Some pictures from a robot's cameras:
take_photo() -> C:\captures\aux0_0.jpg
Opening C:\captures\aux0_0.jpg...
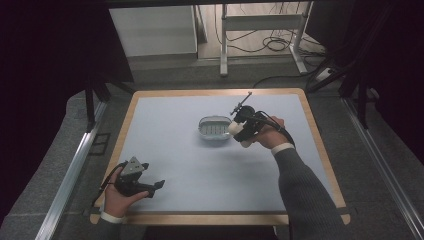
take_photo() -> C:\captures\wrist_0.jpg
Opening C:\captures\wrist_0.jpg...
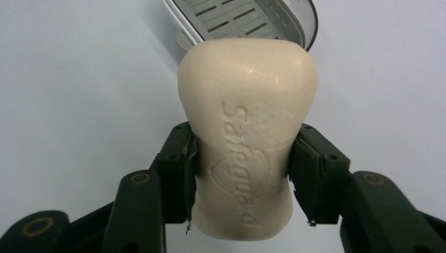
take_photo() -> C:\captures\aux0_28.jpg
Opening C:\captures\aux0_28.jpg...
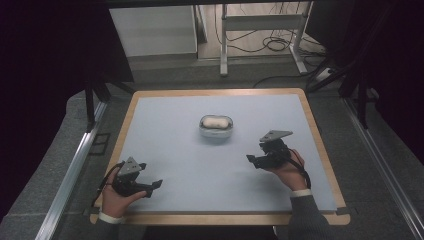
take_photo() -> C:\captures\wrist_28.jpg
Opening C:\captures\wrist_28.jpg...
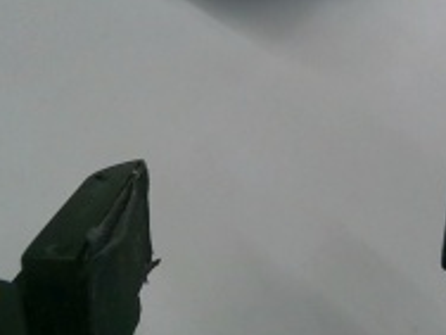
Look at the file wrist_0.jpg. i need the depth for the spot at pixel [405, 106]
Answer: 226 mm
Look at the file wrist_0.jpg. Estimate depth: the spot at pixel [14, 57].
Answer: 200 mm
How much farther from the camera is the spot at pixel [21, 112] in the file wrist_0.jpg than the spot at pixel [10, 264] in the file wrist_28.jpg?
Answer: 26 mm
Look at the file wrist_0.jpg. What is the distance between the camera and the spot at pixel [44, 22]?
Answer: 206 mm
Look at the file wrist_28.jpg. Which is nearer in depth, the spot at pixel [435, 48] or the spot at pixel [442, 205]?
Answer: the spot at pixel [442, 205]
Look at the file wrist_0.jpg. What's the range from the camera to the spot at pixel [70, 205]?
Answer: 190 mm
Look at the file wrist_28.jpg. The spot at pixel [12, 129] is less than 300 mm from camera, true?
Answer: yep
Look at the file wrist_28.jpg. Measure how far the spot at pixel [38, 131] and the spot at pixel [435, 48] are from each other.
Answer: 157 mm
